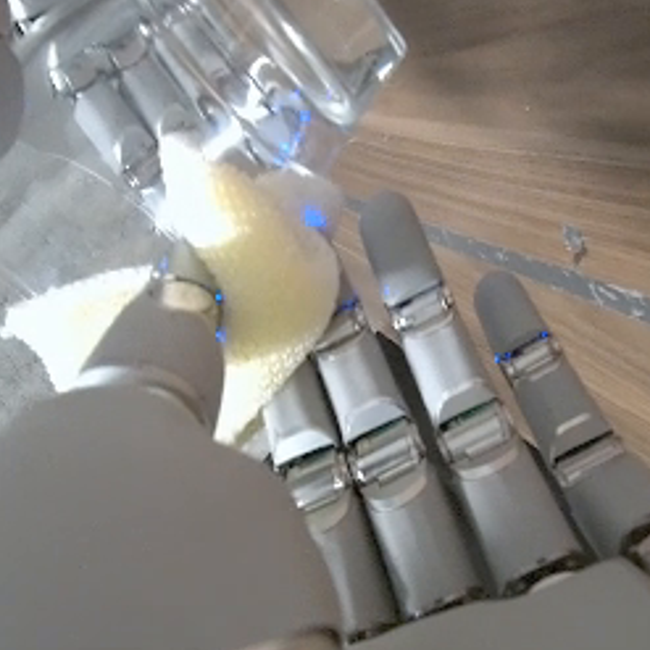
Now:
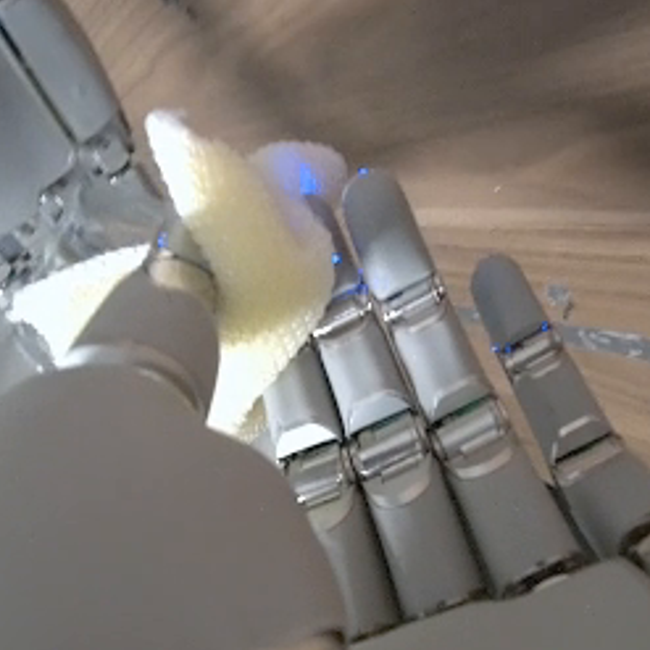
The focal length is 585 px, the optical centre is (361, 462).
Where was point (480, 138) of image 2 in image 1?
[515, 47]
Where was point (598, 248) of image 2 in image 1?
[612, 187]
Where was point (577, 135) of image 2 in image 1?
[602, 52]
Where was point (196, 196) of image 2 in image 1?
moved
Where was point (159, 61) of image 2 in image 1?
out of view
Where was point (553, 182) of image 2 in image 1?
[577, 105]
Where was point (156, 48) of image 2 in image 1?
out of view
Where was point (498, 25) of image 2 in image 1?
out of view
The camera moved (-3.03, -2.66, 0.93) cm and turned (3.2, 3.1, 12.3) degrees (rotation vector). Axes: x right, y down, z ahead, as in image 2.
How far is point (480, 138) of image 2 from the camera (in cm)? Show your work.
Same point in image 1: (515, 47)
Lens distortion: small, but non-square pixels can throw off triangulation
Depth by eye ~ 22.5 cm
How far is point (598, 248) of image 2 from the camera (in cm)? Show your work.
Same point in image 1: (612, 187)
Lens distortion: small, but non-square pixels can throw off triangulation
Depth by eye ~ 23.5 cm
